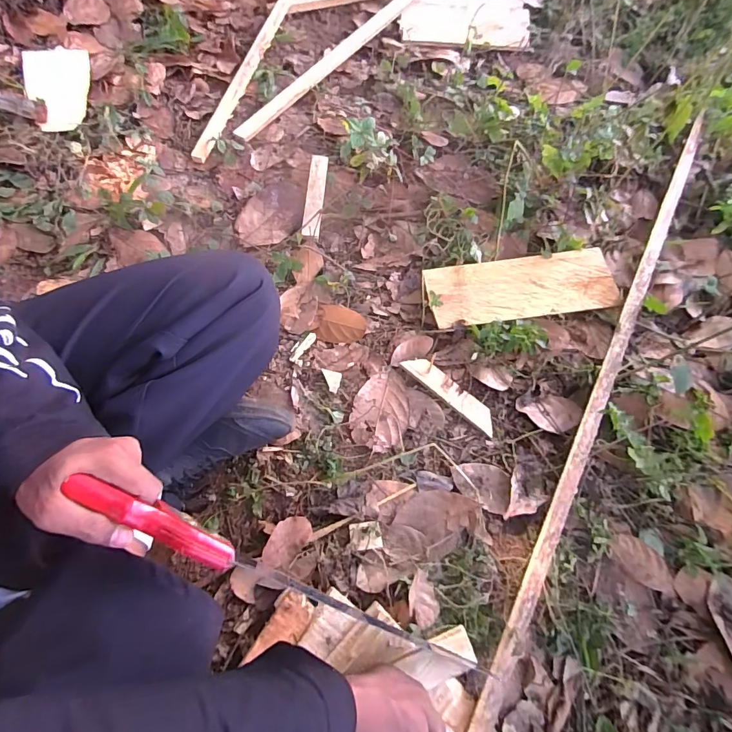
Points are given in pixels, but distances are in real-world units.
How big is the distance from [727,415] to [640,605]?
31.1 centimetres

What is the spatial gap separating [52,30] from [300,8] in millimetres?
563

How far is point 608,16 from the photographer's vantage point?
1036mm

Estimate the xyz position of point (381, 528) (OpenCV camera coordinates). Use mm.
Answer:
(16, 204, 548)

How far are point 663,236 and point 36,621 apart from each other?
0.99 m

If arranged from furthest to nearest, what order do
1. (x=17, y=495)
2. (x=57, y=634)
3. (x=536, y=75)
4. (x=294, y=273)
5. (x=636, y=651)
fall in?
(x=536, y=75), (x=294, y=273), (x=636, y=651), (x=57, y=634), (x=17, y=495)

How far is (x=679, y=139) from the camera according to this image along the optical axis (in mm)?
902

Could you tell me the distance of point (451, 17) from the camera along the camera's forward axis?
98.2 cm

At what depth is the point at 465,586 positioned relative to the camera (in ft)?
1.71

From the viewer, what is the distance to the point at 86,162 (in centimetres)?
70.6

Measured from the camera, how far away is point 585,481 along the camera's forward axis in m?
0.59

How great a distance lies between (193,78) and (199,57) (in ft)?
0.20

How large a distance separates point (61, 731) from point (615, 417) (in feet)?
1.96

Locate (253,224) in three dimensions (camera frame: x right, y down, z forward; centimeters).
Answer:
(-20.7, -25.9, 71.9)

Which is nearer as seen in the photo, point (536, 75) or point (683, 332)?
point (683, 332)

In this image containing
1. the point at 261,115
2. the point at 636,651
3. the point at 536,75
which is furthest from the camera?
the point at 536,75

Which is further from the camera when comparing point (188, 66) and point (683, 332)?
point (188, 66)

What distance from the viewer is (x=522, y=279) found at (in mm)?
710

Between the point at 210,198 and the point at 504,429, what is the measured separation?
65.1cm

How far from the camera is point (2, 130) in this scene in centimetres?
68.7

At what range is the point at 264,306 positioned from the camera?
450 millimetres

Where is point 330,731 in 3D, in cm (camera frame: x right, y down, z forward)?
(-2.9, 27.1, 32.8)

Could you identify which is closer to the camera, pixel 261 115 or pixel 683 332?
pixel 683 332
